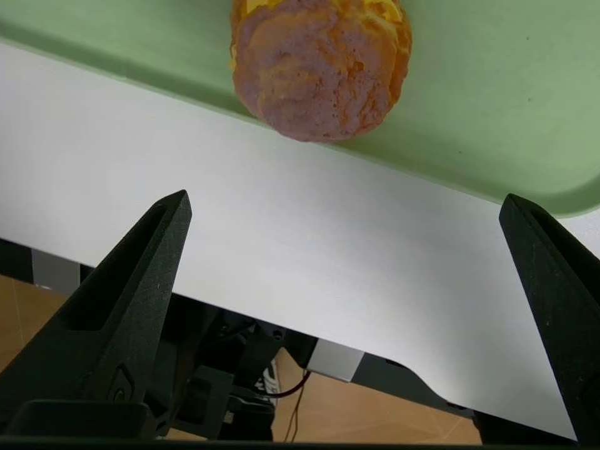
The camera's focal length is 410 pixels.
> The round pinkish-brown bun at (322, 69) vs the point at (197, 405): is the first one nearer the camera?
Yep.
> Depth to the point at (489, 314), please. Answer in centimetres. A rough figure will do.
25 centimetres.
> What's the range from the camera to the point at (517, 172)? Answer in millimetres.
208 millimetres.
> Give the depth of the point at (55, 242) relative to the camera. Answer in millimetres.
277 millimetres.
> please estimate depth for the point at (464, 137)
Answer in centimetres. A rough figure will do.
20 centimetres.
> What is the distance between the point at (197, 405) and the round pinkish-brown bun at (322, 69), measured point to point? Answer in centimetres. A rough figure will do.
42 centimetres.
